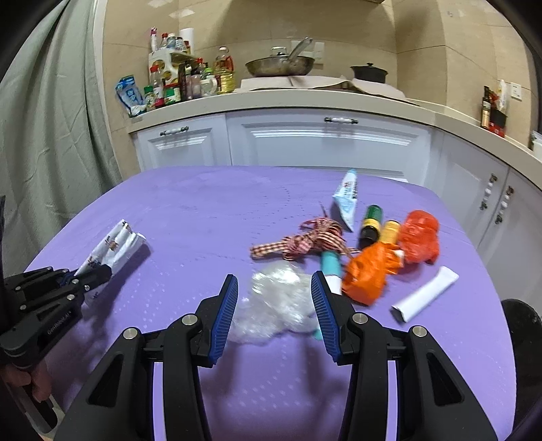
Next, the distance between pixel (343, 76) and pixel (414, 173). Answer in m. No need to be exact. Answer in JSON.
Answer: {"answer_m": 0.64}
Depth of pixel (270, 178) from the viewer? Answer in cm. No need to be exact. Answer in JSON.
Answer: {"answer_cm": 39}
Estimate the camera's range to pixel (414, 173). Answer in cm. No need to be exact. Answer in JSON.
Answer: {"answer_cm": 71}
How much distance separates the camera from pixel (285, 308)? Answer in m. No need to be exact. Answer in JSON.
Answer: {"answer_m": 0.14}
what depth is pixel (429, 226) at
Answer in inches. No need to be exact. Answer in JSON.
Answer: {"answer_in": 6}
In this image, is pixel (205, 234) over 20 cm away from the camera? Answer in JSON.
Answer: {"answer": true}
